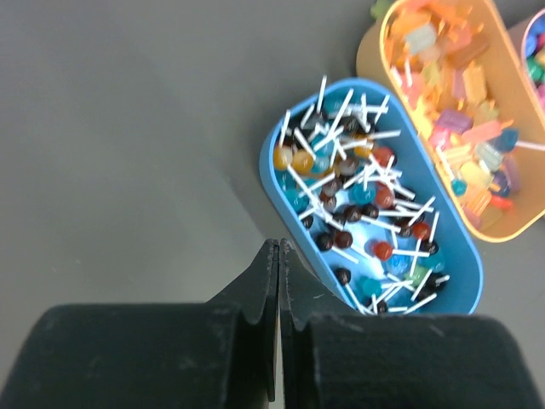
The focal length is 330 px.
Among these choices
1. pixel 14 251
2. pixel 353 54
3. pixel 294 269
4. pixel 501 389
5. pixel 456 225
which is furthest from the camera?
pixel 353 54

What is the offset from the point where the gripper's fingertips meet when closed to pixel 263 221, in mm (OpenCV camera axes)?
(-11, -8, 92)

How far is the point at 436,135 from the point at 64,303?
0.968 feet

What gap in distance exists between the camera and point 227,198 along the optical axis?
0.771 feet

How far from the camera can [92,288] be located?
21.4 centimetres

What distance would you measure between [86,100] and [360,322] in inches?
9.25

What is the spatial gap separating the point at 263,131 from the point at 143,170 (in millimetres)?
87

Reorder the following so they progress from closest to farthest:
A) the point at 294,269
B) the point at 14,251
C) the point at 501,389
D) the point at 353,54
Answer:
1. the point at 501,389
2. the point at 294,269
3. the point at 14,251
4. the point at 353,54

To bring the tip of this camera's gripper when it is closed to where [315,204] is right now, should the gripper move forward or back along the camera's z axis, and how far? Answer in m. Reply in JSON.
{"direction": "forward", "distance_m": 0.070}

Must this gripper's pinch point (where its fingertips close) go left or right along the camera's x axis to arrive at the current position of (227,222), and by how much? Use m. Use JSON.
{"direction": "left", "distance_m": 0.036}

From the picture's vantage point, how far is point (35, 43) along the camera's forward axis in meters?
0.20

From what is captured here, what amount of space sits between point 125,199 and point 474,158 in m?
0.27

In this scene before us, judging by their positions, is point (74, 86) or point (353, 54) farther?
point (353, 54)

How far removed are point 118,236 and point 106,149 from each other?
57 millimetres

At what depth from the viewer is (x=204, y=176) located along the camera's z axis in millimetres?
231

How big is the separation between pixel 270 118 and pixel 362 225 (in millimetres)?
106

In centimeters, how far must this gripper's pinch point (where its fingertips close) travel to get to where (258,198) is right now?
9.5

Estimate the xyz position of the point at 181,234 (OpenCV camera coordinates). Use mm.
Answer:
(-65, 20, 228)

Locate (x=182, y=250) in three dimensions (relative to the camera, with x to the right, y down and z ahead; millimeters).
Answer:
(-65, 31, 228)

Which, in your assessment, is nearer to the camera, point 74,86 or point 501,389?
point 501,389

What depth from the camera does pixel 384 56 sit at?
215 mm

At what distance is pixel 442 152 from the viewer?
0.27 metres

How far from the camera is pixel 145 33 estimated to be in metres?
0.22

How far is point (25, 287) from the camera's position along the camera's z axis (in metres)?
0.20

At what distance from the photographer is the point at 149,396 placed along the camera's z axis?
2.9 cm

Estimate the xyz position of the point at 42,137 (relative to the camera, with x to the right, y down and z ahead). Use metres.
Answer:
(-0.147, -0.042, 0.206)

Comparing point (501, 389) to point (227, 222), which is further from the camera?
point (227, 222)
